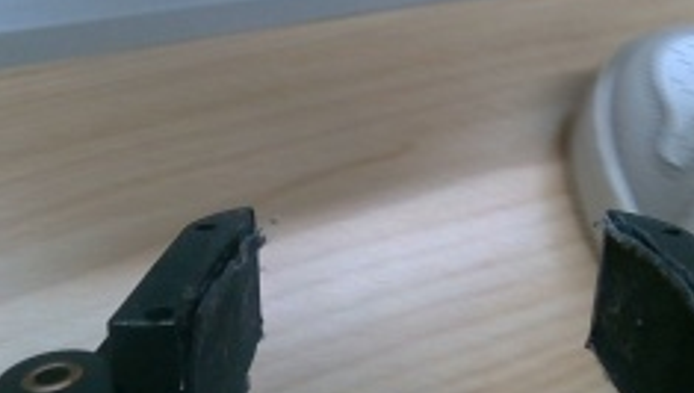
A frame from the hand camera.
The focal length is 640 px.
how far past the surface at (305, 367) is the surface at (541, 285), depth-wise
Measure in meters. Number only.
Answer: 0.024
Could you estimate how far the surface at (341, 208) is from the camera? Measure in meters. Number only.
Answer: 0.176
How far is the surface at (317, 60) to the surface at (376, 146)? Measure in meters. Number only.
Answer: 0.036
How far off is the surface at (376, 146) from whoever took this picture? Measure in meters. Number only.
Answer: 0.190
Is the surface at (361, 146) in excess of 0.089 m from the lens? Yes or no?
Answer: Yes
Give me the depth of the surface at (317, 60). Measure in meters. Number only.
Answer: 0.204
